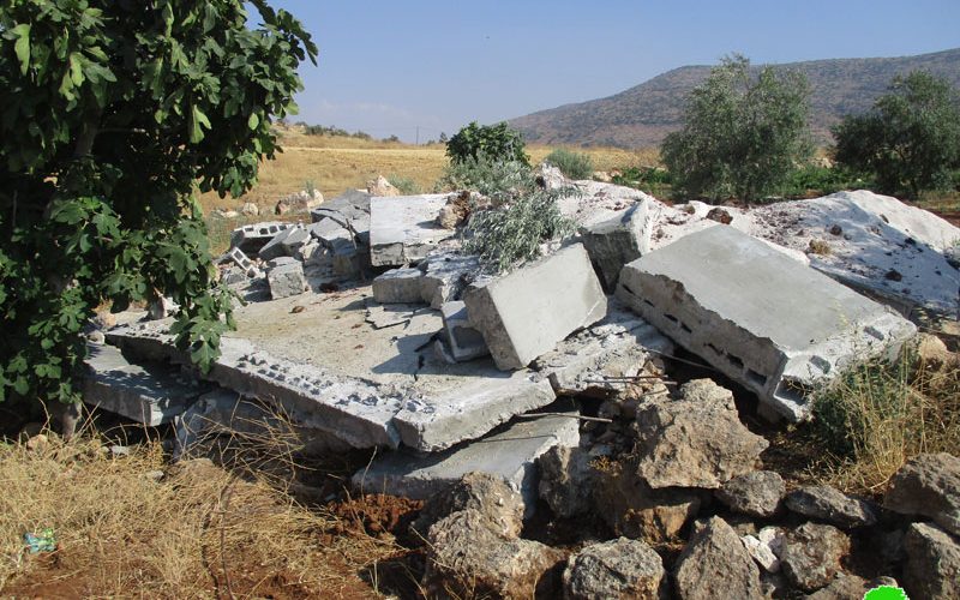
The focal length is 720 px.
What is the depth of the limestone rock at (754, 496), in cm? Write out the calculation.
Opposite edges: (714, 492), (785, 492)
Real size ≈ 33.4 cm
Size in the image = 785 - 714 = 71 px
Distance from the camera = focal length × real size / size in the image = 720 × 33.4 / 71 = 338.7 cm
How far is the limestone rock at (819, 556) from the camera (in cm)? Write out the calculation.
Opposite edges: (779, 548), (850, 548)
Real size ≈ 30.3 cm
Size in the image = 850 - 779 = 71 px
Distance from the camera = focal length × real size / size in the image = 720 × 30.3 / 71 = 307.3 cm
